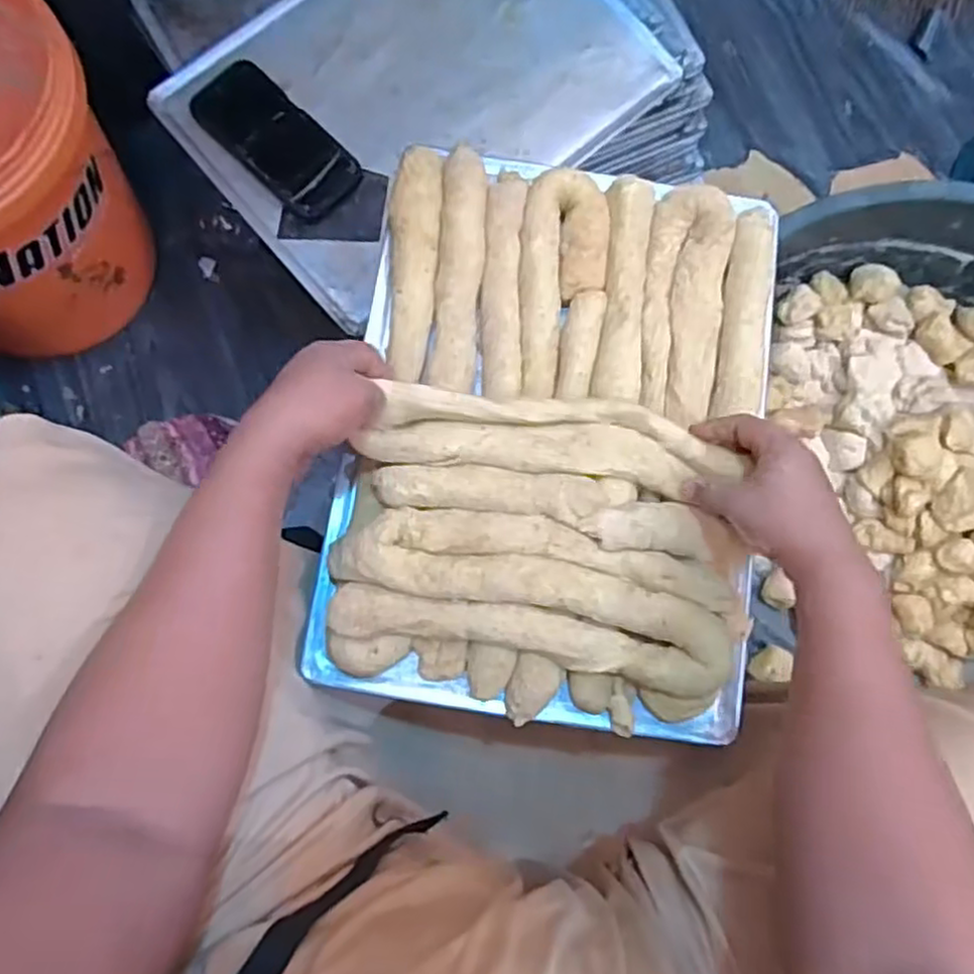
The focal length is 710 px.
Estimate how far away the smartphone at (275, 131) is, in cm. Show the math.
Edge pixels: (212, 79), (340, 202)
True span across the line of sight ~ 17.3 cm
Span in the image = sqrt((340 - 212)**2 + (202 - 79)**2) = 178 px
Depth = focal length * true span / span in the image = 710 * 17.3 / 178 = 69.0 cm
